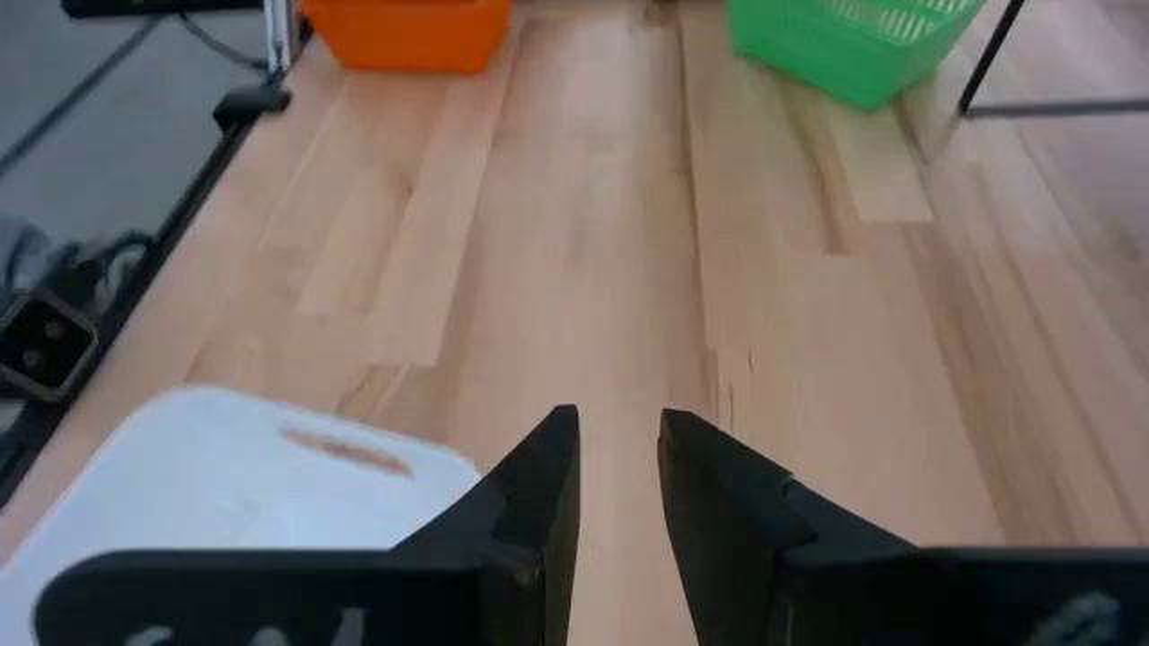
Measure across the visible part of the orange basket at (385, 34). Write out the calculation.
Physical span ~ 14.2 cm
Edges: (322, 36), (501, 36)
Span in pixels = 501 - 322 = 179 px
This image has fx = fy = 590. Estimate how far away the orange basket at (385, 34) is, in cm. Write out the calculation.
Distance = focal length * physical span / span in pixels = 590 * 14.2 / 179 = 46.8 cm
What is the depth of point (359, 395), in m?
0.296
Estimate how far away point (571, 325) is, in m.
0.311
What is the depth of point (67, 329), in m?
0.302
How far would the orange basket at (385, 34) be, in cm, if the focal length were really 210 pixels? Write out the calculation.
Distance = focal length * physical span / span in pixels = 210 * 14.2 / 179 = 16.7 cm
